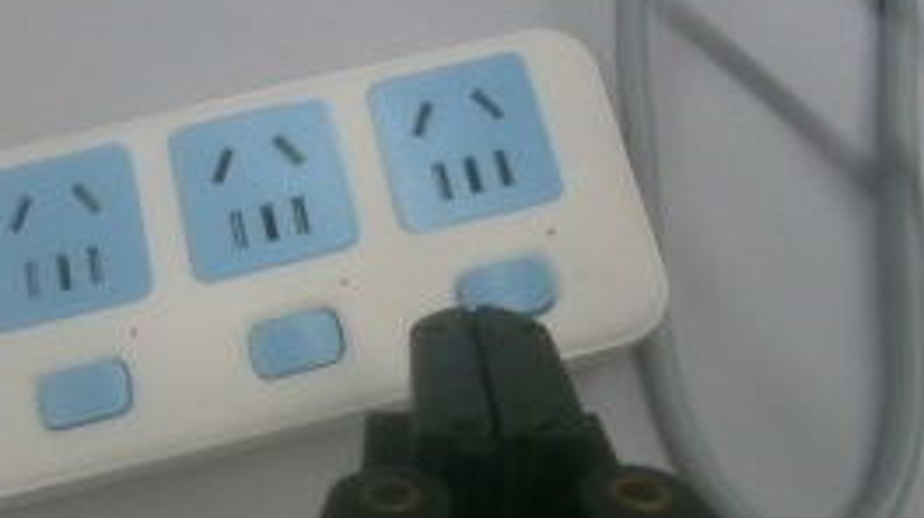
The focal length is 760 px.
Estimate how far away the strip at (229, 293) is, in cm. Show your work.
Real span ≈ 6.9 cm
Endpoints: (186, 111), (263, 434)
Span in the image = √((263 − 186)² + (434 − 111)²) = 332 px
Depth = focal length × real span / span in the image = 760 × 6.9 / 332 = 15.8 cm
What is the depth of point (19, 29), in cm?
19.6
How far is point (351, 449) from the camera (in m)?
0.17
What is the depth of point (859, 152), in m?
0.19
